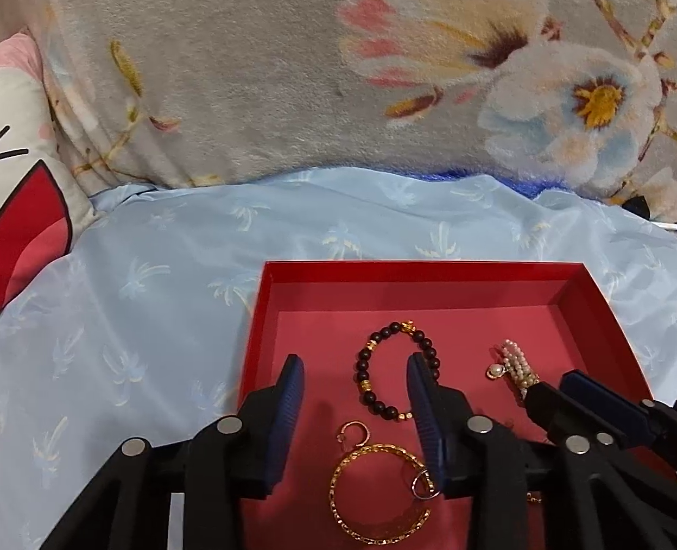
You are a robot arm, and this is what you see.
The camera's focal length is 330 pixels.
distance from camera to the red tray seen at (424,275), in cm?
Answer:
It's about 21.9 centimetres away.
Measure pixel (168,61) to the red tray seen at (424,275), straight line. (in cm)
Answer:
30.2 centimetres or so.
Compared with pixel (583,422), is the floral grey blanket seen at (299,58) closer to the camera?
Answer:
no
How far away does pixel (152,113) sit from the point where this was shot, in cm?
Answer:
It's about 28.7 centimetres away.
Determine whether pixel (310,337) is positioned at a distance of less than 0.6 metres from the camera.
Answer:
yes
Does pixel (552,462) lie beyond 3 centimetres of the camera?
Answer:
yes
